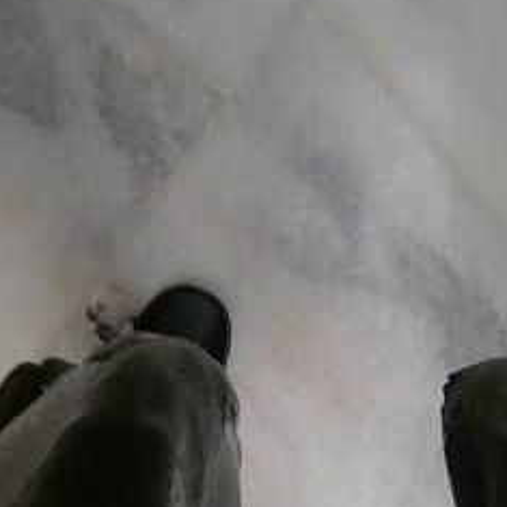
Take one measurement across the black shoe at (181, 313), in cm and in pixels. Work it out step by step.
Physical span ≈ 6.1 cm
Edges: (152, 301), (230, 334)
Apparent span = √((230 − 152)² + (334 − 301)²) = 85 px
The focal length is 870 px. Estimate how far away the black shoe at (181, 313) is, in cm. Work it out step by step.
Depth = focal length × physical span / apparent span = 870 × 6.1 / 85 = 62.4 cm
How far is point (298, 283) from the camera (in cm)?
64.1
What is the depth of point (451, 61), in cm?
62.5
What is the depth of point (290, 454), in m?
0.658
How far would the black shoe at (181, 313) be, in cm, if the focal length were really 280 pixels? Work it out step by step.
Depth = focal length × physical span / apparent span = 280 × 6.1 / 85 = 20.1 cm
